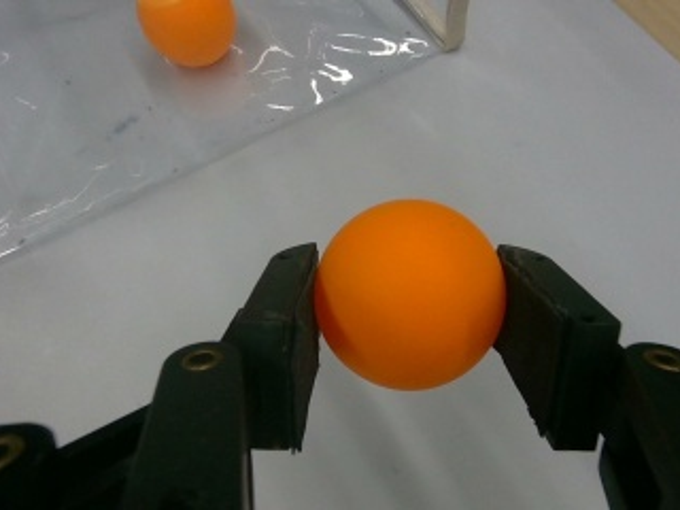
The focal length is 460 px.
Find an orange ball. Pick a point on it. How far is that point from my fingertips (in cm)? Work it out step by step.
Where the fingertips would meet: at (405, 281), depth ~ 11.2 cm
Orange ball: at (185, 26), depth ~ 18.8 cm
Ahead = object depth - fingertip depth = 18.8 - 11.2 = 7.6 cm
Right of the fingertips ~ -8.4 cm
Down from the fingertips ~ -10.0 cm
Total distance = sqrt(ahead**2 + right**2 + down**2) = sqrt(7.6**2 + (-8.4)**2 + (-10.0)**2) = 15.1 cm
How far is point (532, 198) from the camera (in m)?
0.202
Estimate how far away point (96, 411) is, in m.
0.158
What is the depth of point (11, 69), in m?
0.209
